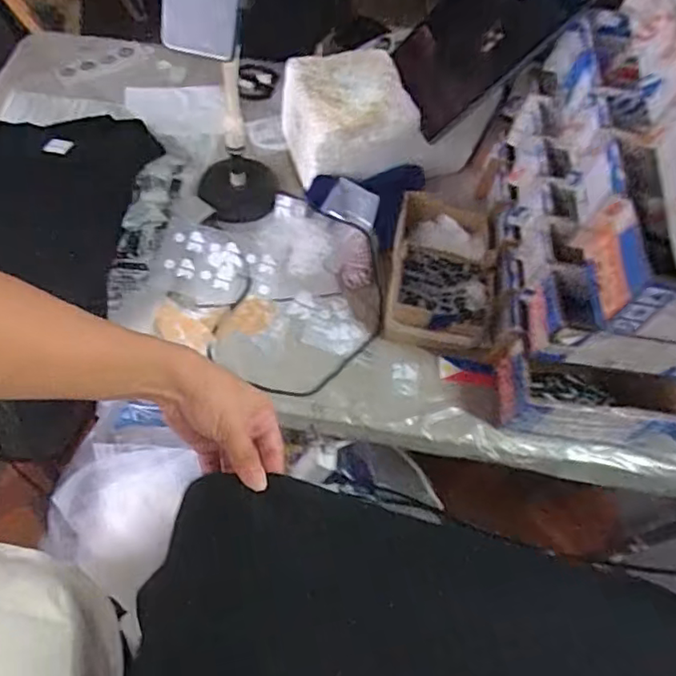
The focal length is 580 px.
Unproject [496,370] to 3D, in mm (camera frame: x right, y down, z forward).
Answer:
(174, 37, 671)

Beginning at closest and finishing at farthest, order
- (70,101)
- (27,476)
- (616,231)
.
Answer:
(616,231), (70,101), (27,476)

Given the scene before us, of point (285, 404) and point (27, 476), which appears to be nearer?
point (285, 404)

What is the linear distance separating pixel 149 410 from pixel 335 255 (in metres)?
0.34

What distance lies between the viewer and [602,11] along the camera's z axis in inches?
26.22

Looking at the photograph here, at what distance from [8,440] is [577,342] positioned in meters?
1.27

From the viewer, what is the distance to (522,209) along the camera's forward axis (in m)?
0.68

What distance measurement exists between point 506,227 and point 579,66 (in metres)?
0.17

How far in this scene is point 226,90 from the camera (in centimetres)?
91.4

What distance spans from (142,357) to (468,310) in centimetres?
40.0

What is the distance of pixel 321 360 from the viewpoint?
67.1cm

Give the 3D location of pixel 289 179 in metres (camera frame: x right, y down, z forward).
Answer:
(-0.074, -0.233, 0.868)

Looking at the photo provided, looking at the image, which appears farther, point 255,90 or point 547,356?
point 255,90

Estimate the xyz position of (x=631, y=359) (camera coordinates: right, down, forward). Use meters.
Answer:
(0.274, 0.021, 0.580)

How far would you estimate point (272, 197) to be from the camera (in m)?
0.77

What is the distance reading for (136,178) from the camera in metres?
0.79

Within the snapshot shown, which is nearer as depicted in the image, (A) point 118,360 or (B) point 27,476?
(A) point 118,360

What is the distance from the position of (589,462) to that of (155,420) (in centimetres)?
55.4

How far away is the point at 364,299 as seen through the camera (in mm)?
715

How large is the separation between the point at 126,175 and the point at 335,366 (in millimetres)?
407

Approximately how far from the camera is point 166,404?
47.4 cm

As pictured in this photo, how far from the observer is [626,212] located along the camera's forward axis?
1.687ft

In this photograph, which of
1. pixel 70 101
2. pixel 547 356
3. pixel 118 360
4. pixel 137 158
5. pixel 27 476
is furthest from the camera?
pixel 27 476
